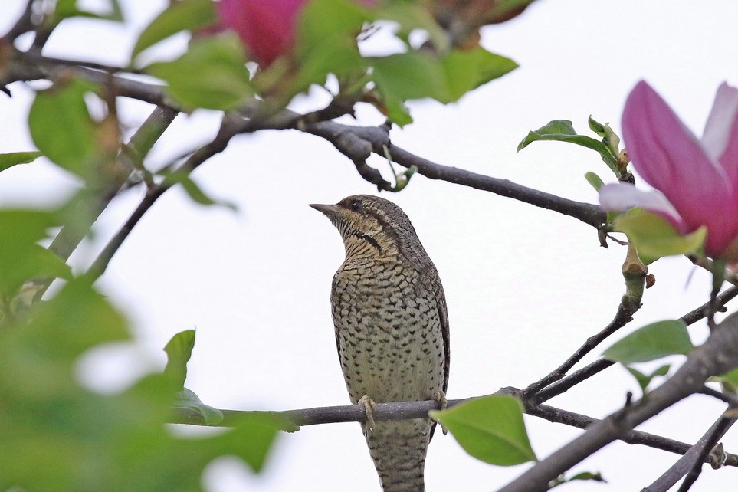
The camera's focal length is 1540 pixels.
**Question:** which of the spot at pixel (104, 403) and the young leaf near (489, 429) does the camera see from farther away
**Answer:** young leaf near (489, 429)

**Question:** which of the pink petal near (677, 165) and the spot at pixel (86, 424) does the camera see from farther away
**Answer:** pink petal near (677, 165)

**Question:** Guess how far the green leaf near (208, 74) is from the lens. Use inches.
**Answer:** 23.0

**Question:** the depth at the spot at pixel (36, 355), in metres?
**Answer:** 0.522

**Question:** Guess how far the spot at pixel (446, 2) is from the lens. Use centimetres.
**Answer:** 61.3

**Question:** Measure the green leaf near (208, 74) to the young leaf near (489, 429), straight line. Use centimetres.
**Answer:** 19.1

